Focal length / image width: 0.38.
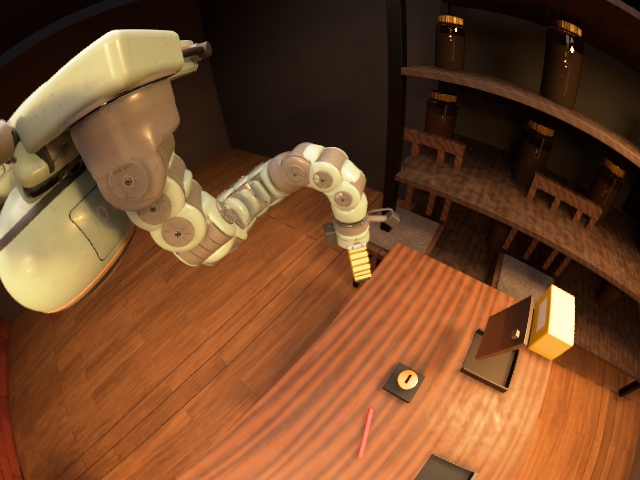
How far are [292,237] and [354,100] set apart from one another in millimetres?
1420

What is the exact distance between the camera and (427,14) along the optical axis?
43.20 inches

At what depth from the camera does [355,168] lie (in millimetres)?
391

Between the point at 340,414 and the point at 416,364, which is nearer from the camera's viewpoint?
the point at 340,414

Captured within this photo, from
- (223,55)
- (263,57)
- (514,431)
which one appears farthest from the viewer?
(223,55)

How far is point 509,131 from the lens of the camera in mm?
1285

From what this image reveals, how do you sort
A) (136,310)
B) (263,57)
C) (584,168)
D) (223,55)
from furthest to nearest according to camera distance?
1. (223,55)
2. (263,57)
3. (136,310)
4. (584,168)

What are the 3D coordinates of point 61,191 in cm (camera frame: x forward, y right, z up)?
(17.7, -32.8, 6.2)

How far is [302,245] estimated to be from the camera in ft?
6.724

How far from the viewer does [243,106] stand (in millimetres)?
3073

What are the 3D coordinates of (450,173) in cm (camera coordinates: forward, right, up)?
(107.4, 65.9, 33.6)

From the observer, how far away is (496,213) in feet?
2.734

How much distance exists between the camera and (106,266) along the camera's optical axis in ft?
0.843

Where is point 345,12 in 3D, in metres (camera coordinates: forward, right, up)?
(1.432, 0.220, 1.960)

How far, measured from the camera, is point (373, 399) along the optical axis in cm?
56.6

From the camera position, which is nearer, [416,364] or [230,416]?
[416,364]

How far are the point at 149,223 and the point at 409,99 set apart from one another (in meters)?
2.074

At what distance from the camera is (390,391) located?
0.556m

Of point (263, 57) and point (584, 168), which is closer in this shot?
point (584, 168)

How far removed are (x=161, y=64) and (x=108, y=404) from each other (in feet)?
7.137

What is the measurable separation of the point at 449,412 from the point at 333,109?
8.296 feet

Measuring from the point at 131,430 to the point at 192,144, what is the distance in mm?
3838

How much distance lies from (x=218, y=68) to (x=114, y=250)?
3.905 meters
